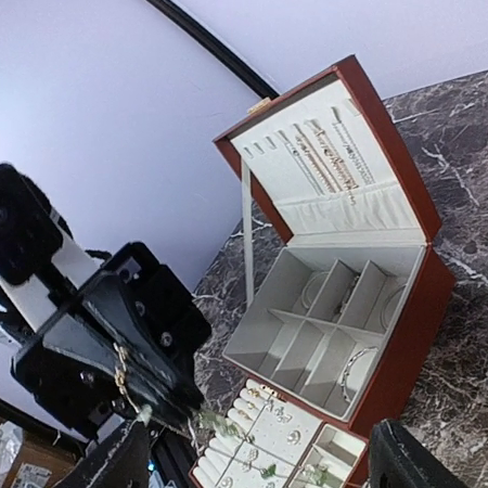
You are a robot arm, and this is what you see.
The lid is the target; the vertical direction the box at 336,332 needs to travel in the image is up.
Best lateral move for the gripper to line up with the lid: right.
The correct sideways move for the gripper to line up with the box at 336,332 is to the right.
